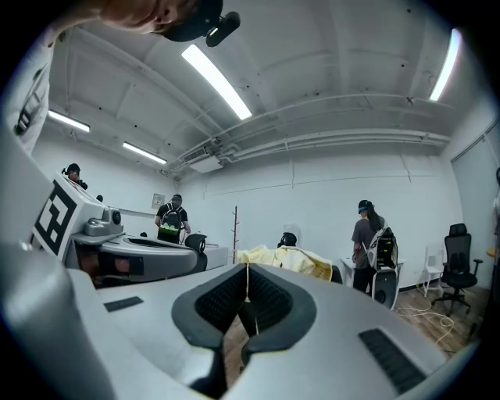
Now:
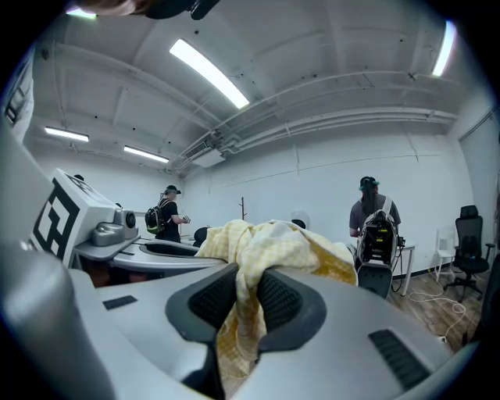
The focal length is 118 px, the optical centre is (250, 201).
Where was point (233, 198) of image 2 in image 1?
[227, 206]
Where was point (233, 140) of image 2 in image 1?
[232, 149]
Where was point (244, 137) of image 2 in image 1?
[244, 147]
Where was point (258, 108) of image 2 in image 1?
[259, 121]
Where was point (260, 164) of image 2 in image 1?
[256, 175]
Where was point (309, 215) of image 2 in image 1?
[301, 229]
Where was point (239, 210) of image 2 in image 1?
[232, 219]
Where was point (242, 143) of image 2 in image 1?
[241, 153]
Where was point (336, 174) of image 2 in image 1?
[329, 191]
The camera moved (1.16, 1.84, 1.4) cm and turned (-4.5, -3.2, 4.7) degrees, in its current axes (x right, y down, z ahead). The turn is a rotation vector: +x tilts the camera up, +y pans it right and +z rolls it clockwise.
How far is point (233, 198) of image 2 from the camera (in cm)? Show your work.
Match in image 1: (227, 206)
Lens distortion: small
Without the rotation = (227, 206) rotated by (4.5, 3.2, -4.7) degrees = (234, 198)
Parallax in x = 234 − 233 = 1 px, too small to triangulate
Estimated depth ≈ 287.2 cm
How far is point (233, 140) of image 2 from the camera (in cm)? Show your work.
Match in image 1: (232, 149)
Lens distortion: small
Without the rotation = (232, 149) rotated by (4.5, 3.2, -4.7) degrees = (233, 139)
Parallax in y = 139 − 140 = -1 px, too small to triangulate
Estimated depth ≈ 229.0 cm
